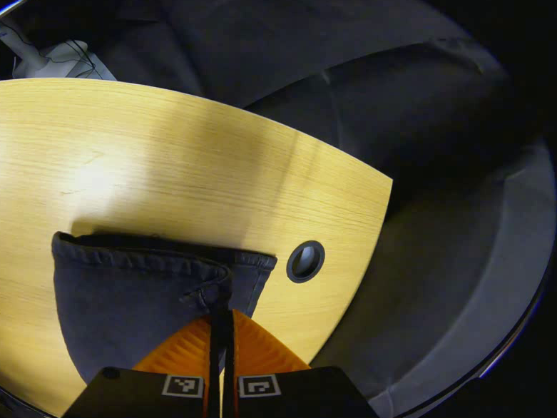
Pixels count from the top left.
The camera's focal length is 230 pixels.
Along the viewing direction, how far away is pixel [319, 124]? Give it in cm. Just the number.
Answer: 52.3
I want to know how far pixel [165, 157] is from the camera. Give it in cm. Just the number.
Answer: 17.2
Which one is closer up, pixel [220, 235] or pixel [165, 153]?
Answer: pixel [165, 153]
From the viewpoint of this shot, is pixel [321, 267] under 20 cm away?
Answer: no
Tell me the distance from the camera to pixel [293, 329]. Give it in cm. Just the number.
Answer: 30.6
